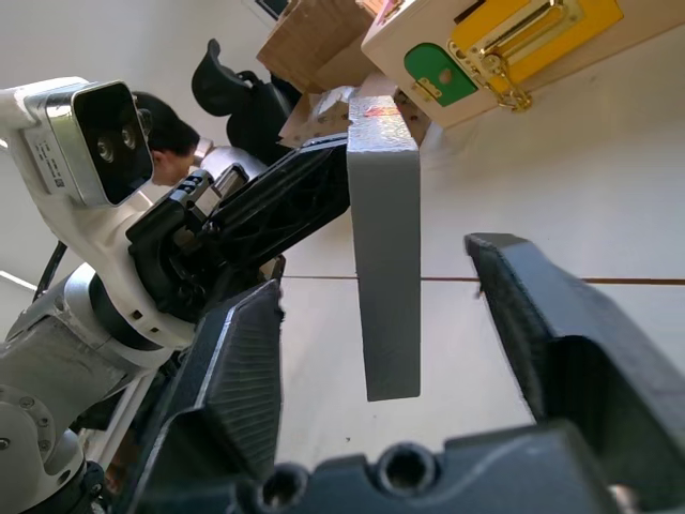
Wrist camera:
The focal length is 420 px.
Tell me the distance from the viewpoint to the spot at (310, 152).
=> Its depth is about 14.1 centimeters.
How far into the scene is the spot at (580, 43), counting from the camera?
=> Roughly 32.3 centimeters from the viewpoint.
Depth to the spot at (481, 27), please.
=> 34.1 centimeters from the camera.
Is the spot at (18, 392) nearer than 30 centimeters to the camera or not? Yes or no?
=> yes
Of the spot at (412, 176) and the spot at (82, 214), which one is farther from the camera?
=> The spot at (82, 214), I'd say.
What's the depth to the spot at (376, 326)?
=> Approximately 10.9 centimeters.
